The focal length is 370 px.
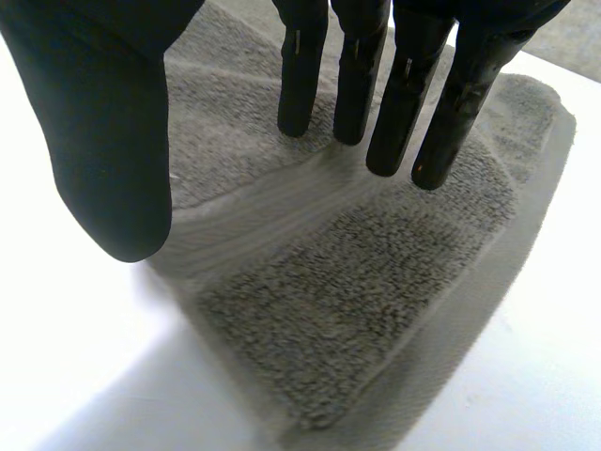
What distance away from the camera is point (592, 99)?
0.483 metres

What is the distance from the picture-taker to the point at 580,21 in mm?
529
